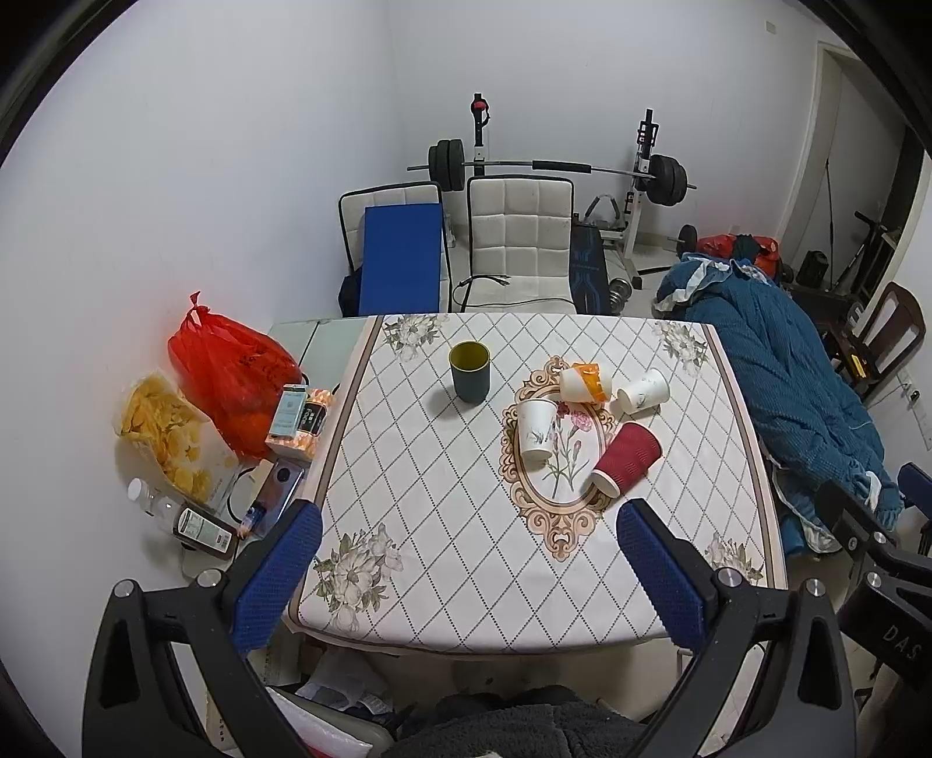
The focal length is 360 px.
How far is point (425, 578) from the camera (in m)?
0.487
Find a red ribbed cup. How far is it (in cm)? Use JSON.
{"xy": [632, 451], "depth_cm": 50.9}
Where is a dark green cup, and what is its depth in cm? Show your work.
Position in the image: (467, 356)
Endpoints: (469, 341), (469, 402)
Span in the image = 402 − 341 = 61 px
Actual span ≈ 11.1 cm
Distance from the camera = focal length × actual span / span in the image = 360 × 11.1 / 61 = 65.5 cm
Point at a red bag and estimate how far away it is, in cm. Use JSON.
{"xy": [234, 372], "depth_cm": 55.9}
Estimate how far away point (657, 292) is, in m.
1.790
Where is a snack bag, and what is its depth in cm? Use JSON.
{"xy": [160, 422], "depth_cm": 41.3}
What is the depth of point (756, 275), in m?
1.468
